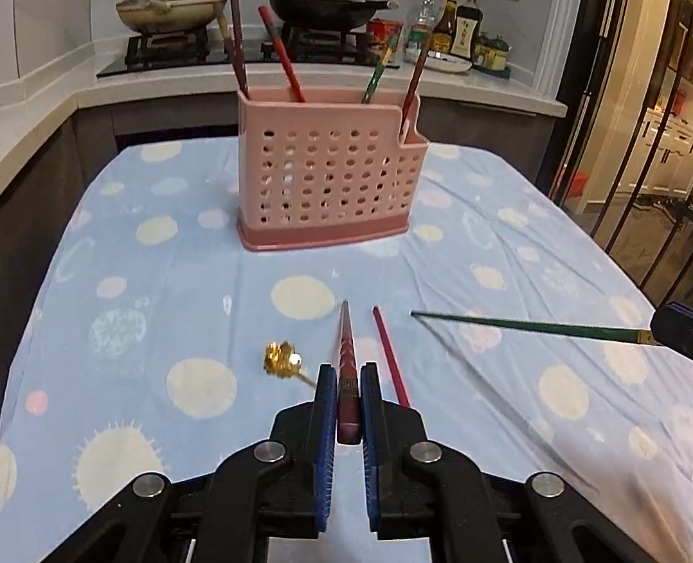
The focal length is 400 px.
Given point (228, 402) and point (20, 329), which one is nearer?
point (228, 402)

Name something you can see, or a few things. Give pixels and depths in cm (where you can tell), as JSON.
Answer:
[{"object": "dark red chopstick", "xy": [346, 368]}, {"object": "gold flower-headed spoon", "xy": [283, 360], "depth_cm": 27.6}, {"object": "blue dotted cloth", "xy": [540, 253], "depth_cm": 44.5}, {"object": "pink perforated utensil holder", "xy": [331, 179], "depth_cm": 35.2}]

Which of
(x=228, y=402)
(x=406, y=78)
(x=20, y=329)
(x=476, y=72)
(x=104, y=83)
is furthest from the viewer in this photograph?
(x=476, y=72)

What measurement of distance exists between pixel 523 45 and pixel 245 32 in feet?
3.112

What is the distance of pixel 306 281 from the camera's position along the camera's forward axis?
13.81 inches

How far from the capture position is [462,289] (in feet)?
1.220

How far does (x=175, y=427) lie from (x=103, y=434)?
52mm

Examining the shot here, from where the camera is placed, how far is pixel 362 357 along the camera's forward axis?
0.294 meters

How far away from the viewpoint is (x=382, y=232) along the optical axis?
0.420m

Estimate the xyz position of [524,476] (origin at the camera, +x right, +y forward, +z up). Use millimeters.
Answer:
(122, 229, -135)

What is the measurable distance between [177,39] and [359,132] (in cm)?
88.1

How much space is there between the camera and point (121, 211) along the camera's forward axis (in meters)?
0.397

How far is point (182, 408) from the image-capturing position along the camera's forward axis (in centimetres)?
23.8

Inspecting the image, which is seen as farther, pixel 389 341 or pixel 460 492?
pixel 389 341

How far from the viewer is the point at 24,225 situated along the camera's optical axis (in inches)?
18.18

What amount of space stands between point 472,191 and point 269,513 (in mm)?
548

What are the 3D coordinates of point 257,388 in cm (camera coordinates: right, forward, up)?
(-6.1, 26.1, -7.4)

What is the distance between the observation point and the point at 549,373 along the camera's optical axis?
0.302 m
